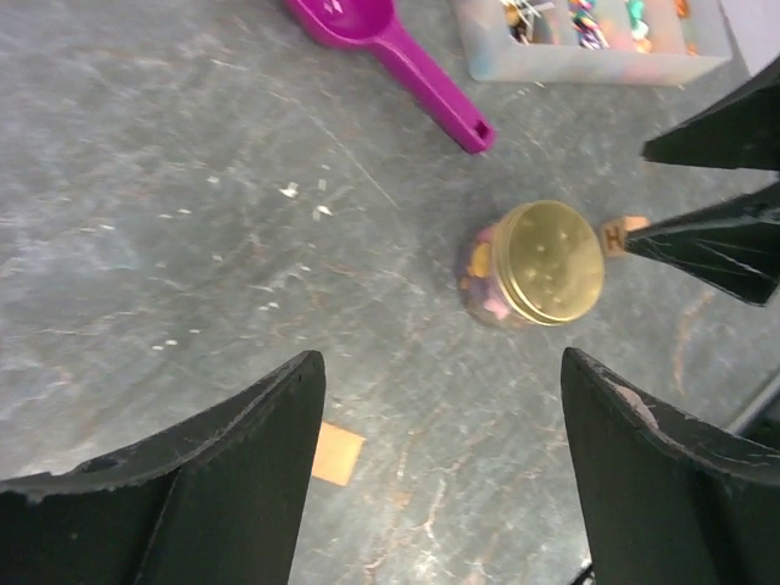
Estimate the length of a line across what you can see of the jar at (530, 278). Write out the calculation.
True size ≈ 8.1 cm
Endpoints: (526, 203), (534, 324)
Size in pixels = √((534 − 526)² + (324 − 203)²) = 121 px
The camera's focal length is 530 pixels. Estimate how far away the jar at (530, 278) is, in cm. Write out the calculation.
Distance from the camera = focal length × true size / size in pixels = 530 × 8.1 / 121 = 35.5 cm
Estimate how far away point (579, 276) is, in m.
0.364
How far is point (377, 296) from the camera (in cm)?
36.2
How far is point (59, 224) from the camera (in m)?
0.279
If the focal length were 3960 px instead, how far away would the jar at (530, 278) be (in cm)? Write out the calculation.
Distance from the camera = focal length × true size / size in pixels = 3960 × 8.1 / 121 = 265.1 cm
